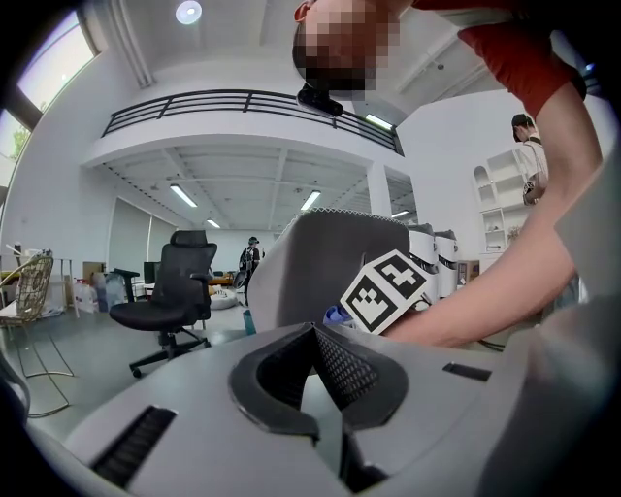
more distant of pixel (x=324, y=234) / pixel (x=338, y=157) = Pixel (x=338, y=157)
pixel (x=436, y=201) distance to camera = 7 feet
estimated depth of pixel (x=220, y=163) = 8 feet
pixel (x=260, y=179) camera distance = 10 feet
